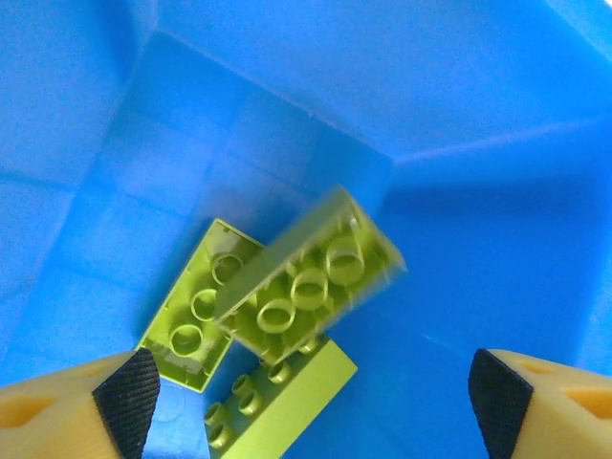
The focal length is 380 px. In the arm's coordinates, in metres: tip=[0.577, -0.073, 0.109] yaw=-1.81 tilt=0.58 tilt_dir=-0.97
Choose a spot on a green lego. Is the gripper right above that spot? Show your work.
Green lego: pixel (187, 344)
Where the gripper would land: (266, 328)
Error right in the image ≈ -0.024 m
Error up in the image ≈ -0.012 m
Image right, in the arm's axes = (cos(yaw), sin(yaw)) = (cos(-1.81), sin(-1.81)) = (-0.237, -0.972)
Image up, in the arm's axes = (-sin(yaw), cos(yaw)) = (0.972, -0.237)
Move = error right · image right + error up · image up = -0.024 · (-0.237, -0.972) + (-0.012) · (0.972, -0.237) = (-0.006, 0.026) m
New position = tip + move = (0.577, -0.073) + (-0.006, 0.026) = (0.571, -0.047) m
Distance to move = √((-0.006)² + 0.026²) = 0.027 m
Lined up (within 0.02 m)? 0.027 ≥ 0.02, so no
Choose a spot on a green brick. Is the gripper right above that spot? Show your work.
Green brick: pixel (332, 257)
Where the gripper would land: (266, 328)
Error right in the image ≈ 0.020 m
Error up in the image ≈ 0.024 m
Image right, in the arm's axes = (cos(yaw), sin(yaw)) = (cos(-1.81), sin(-1.81)) = (-0.237, -0.972)
Image up, in the arm's axes = (-sin(yaw), cos(yaw)) = (0.972, -0.237)
Move = error right · image right + error up · image up = 0.020 · (-0.237, -0.972) + 0.024 · (0.972, -0.237) = (0.019, -0.025) m
New position = tip + move = (0.577, -0.073) + (0.019, -0.025) = (0.596, -0.098) m
Distance to move = √(0.019² + (-0.025)²) = 0.031 m
Lined up (within 0.02 m)? 0.031 ≥ 0.02, so no
